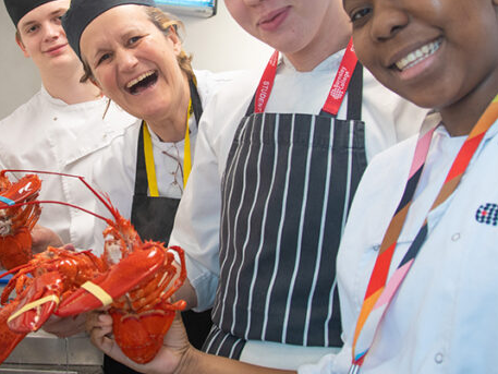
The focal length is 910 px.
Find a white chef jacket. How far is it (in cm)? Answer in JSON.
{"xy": [220, 137], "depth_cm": 125.2}
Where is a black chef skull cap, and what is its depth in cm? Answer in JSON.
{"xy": [100, 3], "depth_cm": 139.5}
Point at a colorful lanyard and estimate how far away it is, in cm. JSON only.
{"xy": [395, 228], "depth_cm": 95.1}
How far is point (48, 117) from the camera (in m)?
1.837
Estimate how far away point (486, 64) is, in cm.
89.3
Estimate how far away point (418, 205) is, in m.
0.943
